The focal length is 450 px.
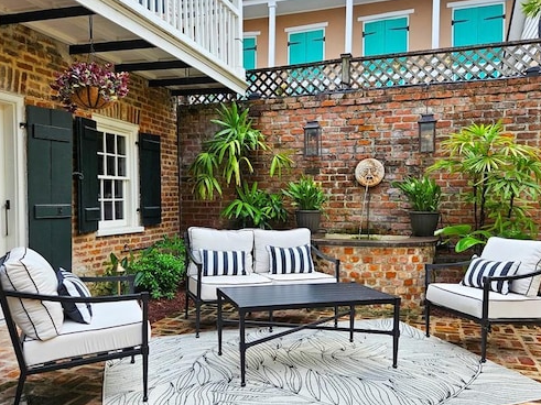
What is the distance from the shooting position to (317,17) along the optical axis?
10.1m

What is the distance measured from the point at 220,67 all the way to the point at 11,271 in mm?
4167

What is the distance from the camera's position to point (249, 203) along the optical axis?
655 centimetres

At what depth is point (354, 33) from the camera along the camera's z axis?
32.2ft

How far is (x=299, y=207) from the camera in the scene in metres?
6.36

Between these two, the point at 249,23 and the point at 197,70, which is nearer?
the point at 197,70

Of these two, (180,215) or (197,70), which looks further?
(180,215)

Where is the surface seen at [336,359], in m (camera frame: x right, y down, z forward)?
(0.54, 1.29, 3.68)

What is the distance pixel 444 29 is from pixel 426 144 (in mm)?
4533

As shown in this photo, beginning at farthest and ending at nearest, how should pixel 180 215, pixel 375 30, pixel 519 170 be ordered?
1. pixel 375 30
2. pixel 180 215
3. pixel 519 170

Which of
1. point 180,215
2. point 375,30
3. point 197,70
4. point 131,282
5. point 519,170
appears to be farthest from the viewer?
point 375,30

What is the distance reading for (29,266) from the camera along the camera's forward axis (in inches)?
105

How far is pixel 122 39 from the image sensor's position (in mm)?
4854

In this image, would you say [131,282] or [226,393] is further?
[131,282]

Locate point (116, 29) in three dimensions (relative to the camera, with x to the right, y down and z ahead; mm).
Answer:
(-1553, -1746, 4596)

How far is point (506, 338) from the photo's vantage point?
426 centimetres

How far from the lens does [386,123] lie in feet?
20.6

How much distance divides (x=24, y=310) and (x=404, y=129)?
16.7 feet

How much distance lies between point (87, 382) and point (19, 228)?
6.48ft

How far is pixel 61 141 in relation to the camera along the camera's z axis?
15.7ft

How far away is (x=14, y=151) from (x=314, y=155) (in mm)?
3816

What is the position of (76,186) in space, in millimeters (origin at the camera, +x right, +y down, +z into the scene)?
(-2188, -179, 5114)

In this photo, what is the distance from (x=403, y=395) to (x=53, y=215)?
3.74 meters
